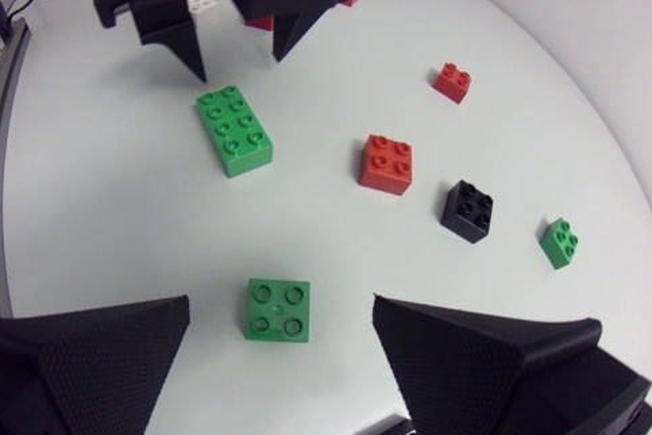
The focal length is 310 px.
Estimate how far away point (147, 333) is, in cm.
8.0
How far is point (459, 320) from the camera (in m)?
0.065
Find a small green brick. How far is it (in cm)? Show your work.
Location: (238, 137)
Opposite edges: (212, 139), (256, 119)
Size in the image = sqrt((256 - 212)^2 + (139 - 119)^2) = 48 px
Physical size: about 3.1 cm
Distance = focal length * physical size / size in the image = 310 * 3.1 / 48 = 20.0 cm
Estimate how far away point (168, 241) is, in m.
0.177
